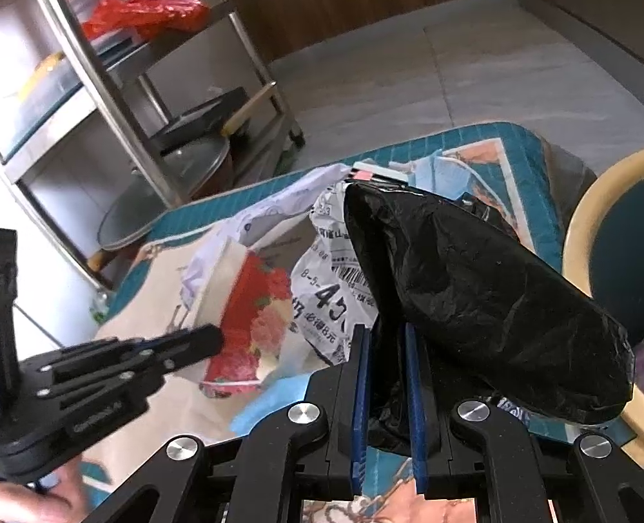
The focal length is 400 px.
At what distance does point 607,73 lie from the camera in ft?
2.327

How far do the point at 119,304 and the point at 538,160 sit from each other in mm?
508

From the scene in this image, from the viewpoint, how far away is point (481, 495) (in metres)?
0.062

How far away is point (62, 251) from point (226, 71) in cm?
103.3

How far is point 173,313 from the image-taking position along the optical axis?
39.0 cm

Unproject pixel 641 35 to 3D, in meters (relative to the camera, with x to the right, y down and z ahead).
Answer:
(0.588, -0.433, 0.471)

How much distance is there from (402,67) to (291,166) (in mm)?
560

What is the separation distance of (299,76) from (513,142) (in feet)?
4.765

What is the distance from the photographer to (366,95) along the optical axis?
44.84 inches

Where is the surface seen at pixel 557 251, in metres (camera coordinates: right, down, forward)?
(0.158, -0.005, 0.233)

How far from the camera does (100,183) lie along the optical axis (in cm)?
83.3

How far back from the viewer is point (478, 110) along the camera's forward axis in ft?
2.710

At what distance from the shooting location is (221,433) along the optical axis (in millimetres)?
262

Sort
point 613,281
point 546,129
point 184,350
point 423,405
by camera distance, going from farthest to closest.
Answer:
point 546,129 > point 613,281 > point 184,350 > point 423,405

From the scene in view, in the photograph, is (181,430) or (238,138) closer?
(181,430)

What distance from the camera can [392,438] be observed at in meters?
0.108

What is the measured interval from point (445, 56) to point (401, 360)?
50.88 inches

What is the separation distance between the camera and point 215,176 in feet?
2.149

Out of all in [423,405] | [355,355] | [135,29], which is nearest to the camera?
[423,405]

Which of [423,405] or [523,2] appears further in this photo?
[523,2]

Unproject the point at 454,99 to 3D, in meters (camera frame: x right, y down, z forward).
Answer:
(0.327, -0.414, 0.905)

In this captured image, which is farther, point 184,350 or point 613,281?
point 613,281

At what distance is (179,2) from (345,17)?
3.548 feet
